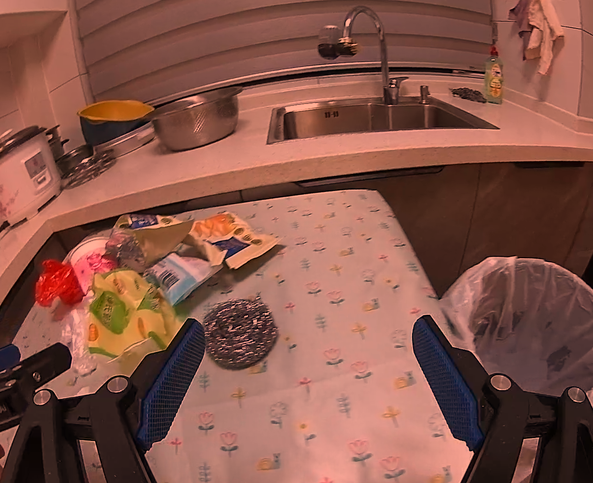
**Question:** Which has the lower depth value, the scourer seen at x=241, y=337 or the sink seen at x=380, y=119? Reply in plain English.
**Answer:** The scourer, I think.

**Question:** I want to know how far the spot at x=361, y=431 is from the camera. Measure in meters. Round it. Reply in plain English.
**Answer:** I'd say 0.20 m.

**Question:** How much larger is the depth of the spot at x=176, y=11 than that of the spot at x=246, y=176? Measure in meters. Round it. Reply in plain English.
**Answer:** Something like 0.25 m.

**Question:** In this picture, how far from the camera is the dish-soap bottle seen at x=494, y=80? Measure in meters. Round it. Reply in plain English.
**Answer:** Estimated at 0.78 m.

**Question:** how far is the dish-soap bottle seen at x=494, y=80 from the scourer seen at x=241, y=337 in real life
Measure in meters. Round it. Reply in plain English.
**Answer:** Around 1.13 m.

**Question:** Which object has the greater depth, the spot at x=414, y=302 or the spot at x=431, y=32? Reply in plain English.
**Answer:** The spot at x=431, y=32, by depth.

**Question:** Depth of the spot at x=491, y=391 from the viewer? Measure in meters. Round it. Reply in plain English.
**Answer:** 0.06 m, roughly.

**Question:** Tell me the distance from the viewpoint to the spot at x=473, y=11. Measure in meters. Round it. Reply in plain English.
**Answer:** 0.77 m from the camera.

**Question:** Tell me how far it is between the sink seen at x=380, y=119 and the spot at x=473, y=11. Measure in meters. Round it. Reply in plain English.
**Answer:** Best guess: 0.68 m.

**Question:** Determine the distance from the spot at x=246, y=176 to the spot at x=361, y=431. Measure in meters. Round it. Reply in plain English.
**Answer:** They're about 0.45 m apart.

